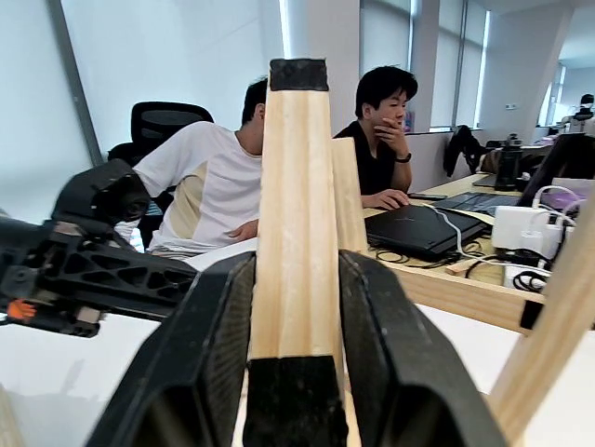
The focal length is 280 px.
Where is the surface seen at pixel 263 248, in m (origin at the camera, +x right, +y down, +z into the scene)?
(-0.012, 0.003, 0.096)

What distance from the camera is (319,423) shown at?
73mm

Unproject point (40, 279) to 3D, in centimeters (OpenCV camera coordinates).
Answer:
(-11.9, 1.8, 13.1)

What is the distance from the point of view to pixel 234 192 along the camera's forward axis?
1020 mm

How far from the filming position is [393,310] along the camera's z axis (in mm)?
62

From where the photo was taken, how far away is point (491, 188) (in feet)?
3.912

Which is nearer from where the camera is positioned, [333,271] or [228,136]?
[333,271]

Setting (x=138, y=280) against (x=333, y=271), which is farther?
(x=138, y=280)

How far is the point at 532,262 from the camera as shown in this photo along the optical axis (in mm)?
461

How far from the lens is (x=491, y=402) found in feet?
0.619

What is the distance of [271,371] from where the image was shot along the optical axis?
0.079 metres

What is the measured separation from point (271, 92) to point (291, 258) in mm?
78

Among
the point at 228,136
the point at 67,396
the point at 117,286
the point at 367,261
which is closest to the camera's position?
the point at 367,261

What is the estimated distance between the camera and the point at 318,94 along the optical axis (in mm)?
122

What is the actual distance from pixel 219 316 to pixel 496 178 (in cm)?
137.3

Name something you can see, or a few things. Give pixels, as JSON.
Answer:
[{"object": "swivel chair", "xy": [153, 126]}]

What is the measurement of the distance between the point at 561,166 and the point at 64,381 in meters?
1.153

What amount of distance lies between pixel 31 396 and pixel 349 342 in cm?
40.2
